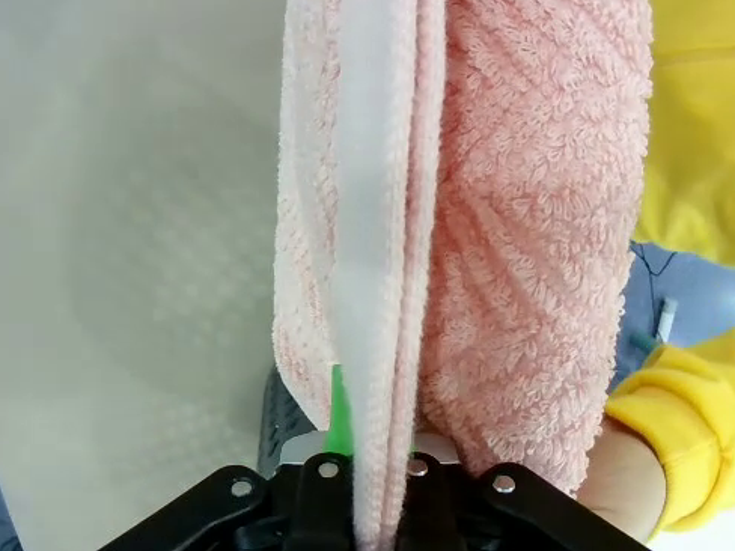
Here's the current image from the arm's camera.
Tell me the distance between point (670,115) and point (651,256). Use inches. 59 inches
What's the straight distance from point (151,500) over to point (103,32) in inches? 19 inches
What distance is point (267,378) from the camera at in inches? 20 inches
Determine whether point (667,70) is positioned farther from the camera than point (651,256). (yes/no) no
